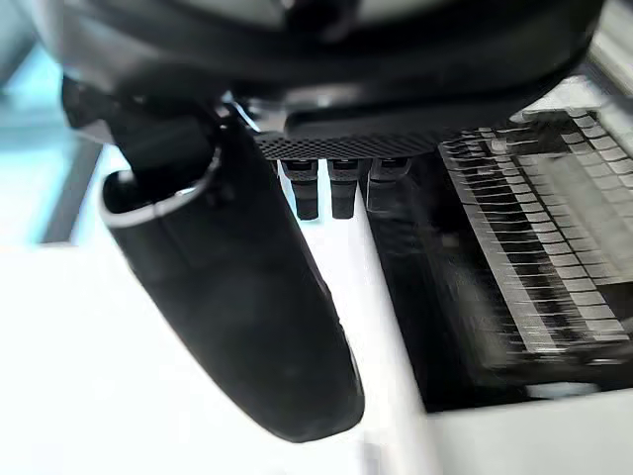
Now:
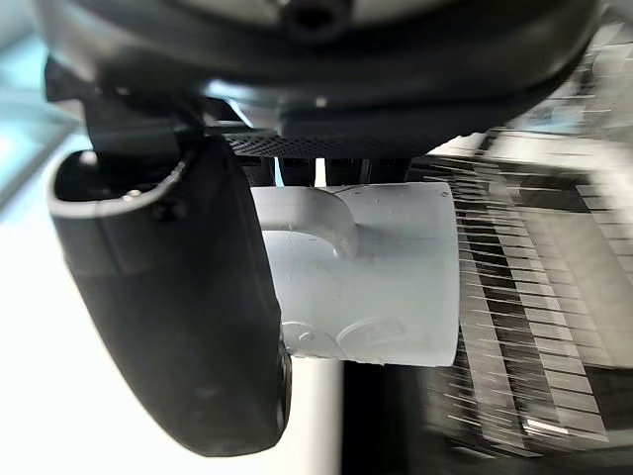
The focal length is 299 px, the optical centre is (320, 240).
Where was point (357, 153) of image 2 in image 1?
on the gripper
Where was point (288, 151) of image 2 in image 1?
on the gripper
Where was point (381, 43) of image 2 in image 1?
on the gripper
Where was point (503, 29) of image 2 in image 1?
on the gripper
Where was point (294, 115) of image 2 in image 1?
on the gripper
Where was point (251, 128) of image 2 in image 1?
on the gripper
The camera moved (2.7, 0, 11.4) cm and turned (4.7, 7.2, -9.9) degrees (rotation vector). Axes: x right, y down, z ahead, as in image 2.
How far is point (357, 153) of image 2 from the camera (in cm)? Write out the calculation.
In image 1: it moves with the camera, so can't triangulate
Estimated depth ≈ 8.3 cm
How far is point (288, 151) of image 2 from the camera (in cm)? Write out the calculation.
In image 1: it moves with the camera, so can't triangulate
Estimated depth ≈ 8.0 cm
